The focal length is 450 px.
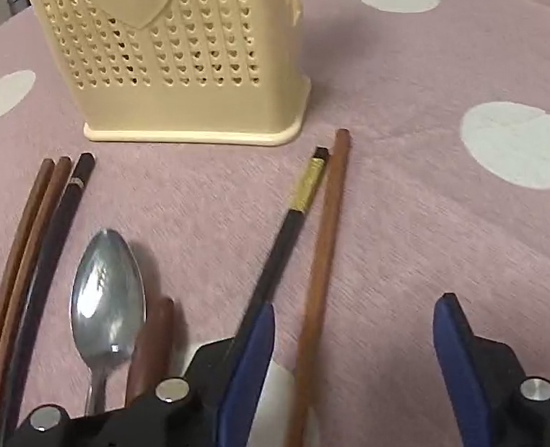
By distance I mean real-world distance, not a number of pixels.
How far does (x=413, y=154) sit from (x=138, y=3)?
150 mm

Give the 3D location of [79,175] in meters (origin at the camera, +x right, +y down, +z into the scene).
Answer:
(-0.108, -0.024, 0.225)

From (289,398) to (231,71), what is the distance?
0.465 feet

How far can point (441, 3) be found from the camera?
0.32 metres

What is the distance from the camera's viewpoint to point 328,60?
0.27 metres

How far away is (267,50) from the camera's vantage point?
0.609 ft

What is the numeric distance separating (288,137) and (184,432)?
6.75 inches

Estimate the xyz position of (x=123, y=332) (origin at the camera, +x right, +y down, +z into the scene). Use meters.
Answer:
(-0.059, 0.042, 0.161)

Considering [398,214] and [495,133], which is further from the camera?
[495,133]

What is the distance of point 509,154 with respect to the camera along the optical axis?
7.94 inches

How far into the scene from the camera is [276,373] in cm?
15.2

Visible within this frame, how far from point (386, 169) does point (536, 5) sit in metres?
0.26

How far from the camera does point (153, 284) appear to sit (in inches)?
7.17

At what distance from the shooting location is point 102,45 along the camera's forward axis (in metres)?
0.20

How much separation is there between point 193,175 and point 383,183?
93 millimetres

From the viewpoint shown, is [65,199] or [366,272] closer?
[366,272]

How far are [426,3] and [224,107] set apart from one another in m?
0.22

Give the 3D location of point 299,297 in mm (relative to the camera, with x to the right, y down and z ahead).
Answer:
(9, 28, 170)

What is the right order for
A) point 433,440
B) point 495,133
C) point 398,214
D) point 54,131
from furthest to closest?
point 54,131 > point 495,133 > point 398,214 > point 433,440

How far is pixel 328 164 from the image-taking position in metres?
0.21

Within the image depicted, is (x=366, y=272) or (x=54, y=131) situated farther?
(x=54, y=131)

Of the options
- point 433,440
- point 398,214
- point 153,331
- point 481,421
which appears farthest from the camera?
point 398,214

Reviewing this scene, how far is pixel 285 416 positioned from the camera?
142mm
